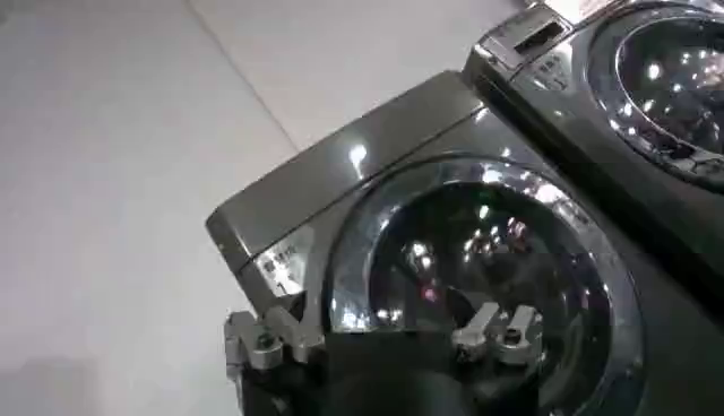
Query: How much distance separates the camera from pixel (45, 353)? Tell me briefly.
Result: Looks like 139 cm.
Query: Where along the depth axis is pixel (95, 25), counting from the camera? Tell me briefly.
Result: Looks like 206 cm.
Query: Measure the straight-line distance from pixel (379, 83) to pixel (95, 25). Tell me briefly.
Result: The distance is about 162 cm.
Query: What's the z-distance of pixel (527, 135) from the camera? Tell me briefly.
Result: It's roughly 86 cm from the lens.
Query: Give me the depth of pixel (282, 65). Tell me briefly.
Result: Approximately 200 cm.
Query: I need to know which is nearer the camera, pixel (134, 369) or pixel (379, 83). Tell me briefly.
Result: Pixel (134, 369) sits closer.
